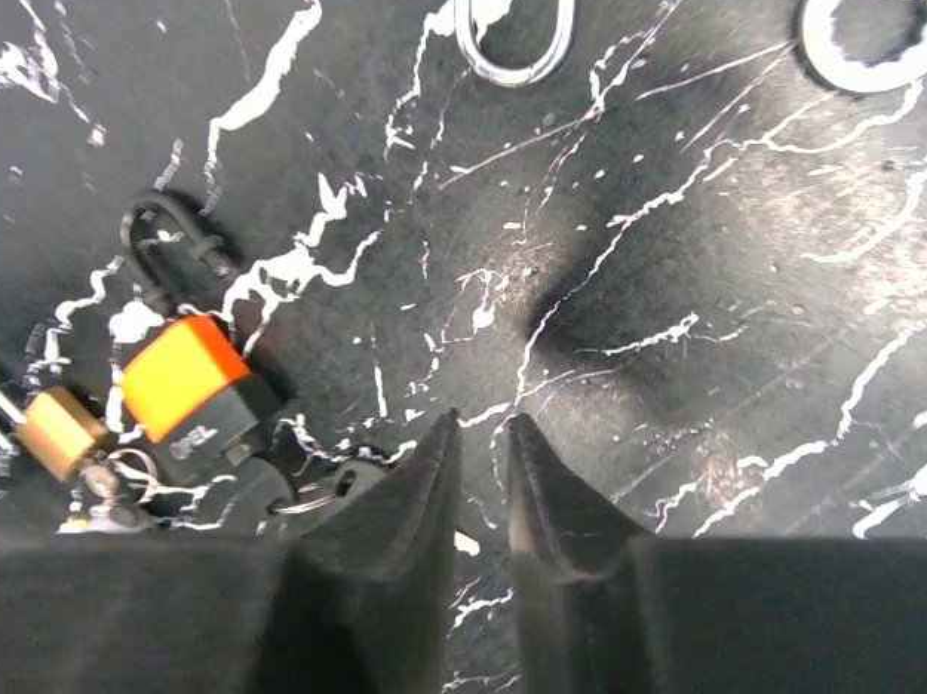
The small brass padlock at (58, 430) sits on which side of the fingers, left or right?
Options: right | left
left
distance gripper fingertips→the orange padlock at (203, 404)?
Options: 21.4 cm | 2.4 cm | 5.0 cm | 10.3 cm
10.3 cm
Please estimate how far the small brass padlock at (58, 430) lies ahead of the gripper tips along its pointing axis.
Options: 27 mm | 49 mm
49 mm
